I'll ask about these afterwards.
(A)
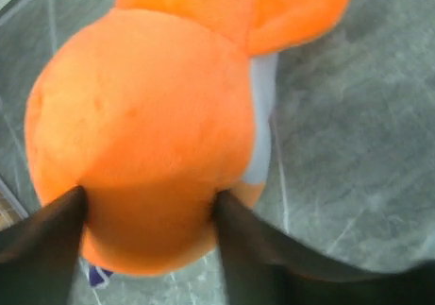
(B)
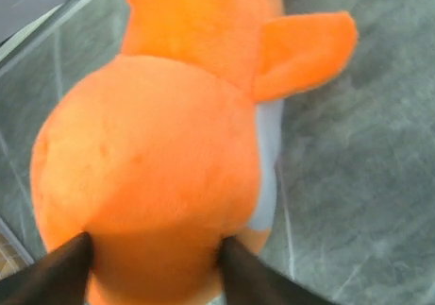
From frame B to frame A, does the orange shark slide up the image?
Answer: Yes.
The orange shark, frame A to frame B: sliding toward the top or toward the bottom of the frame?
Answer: Toward the bottom.
